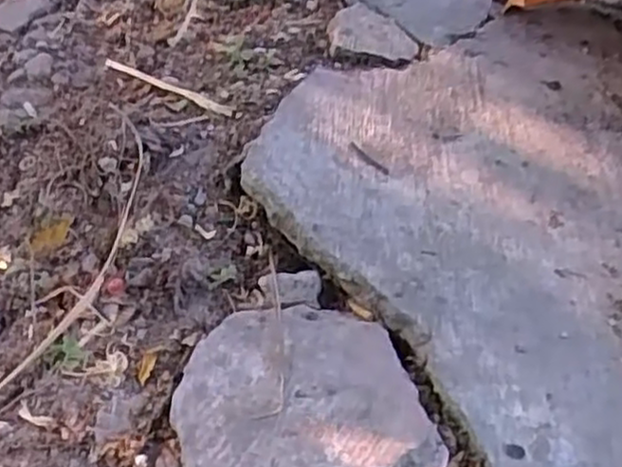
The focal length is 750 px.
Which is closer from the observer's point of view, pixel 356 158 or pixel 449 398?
pixel 449 398

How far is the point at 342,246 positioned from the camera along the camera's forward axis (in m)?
0.70

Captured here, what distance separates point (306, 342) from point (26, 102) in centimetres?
51.0

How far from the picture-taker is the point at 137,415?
24.26 inches

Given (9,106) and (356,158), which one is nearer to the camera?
(356,158)

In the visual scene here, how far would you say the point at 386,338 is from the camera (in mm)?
675

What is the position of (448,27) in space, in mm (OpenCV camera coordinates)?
(161, -248, 938)

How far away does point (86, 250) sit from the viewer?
0.74 meters

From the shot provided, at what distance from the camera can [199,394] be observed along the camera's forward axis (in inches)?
24.14

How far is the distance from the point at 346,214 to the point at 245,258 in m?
0.10

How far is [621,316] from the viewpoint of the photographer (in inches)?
28.70

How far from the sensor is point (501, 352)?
678mm

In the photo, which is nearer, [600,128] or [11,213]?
[11,213]

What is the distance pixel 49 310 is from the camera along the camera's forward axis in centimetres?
69.7

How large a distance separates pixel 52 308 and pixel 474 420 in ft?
1.29

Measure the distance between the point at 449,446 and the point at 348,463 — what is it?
0.09 meters

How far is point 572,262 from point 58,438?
1.641ft

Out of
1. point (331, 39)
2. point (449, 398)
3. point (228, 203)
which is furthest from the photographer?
point (331, 39)

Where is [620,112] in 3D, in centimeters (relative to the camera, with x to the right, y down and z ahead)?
(34.4, -13.6, 90.9)

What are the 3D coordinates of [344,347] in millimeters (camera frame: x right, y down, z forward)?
(28, 100, 661)

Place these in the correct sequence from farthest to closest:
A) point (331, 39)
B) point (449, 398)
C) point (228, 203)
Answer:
point (331, 39)
point (228, 203)
point (449, 398)

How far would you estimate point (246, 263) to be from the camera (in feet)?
2.35
